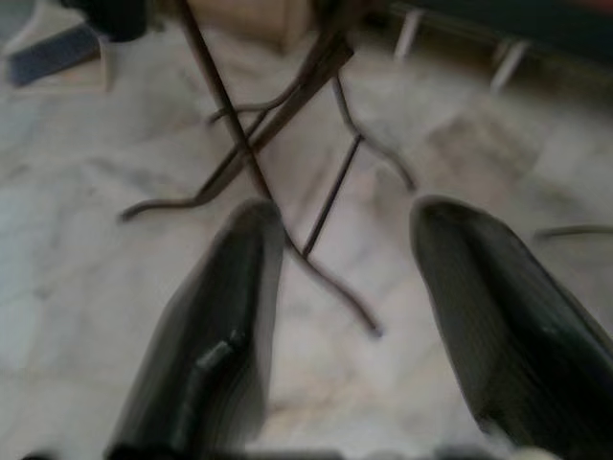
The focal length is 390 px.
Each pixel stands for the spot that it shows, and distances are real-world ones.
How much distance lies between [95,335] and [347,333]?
0.512m

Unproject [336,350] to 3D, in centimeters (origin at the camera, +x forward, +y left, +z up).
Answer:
(77.3, -6.6, -25.8)

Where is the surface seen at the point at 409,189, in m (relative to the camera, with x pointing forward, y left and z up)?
(1.110, -0.308, 0.099)

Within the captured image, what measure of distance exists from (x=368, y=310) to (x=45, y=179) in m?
0.847

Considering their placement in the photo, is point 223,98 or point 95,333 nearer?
point 223,98

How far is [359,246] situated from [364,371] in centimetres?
30.0

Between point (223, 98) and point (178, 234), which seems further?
point (178, 234)

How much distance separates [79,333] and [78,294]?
0.271 ft

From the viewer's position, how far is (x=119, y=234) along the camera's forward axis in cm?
87.8

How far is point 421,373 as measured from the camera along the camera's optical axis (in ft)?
2.529

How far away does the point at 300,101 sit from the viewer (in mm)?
597

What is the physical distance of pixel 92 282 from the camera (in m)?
0.814

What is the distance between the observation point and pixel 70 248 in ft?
2.782

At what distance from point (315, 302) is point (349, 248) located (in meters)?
0.171

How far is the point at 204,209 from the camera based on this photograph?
94.6 centimetres

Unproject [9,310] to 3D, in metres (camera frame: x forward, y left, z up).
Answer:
(0.773, 0.602, -0.180)

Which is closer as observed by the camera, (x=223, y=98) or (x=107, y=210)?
(x=223, y=98)

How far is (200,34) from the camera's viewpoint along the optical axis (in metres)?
0.485

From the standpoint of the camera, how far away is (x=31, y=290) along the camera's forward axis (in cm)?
79.5

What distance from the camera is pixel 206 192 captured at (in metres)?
0.767

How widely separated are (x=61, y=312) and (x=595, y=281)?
1.264 m
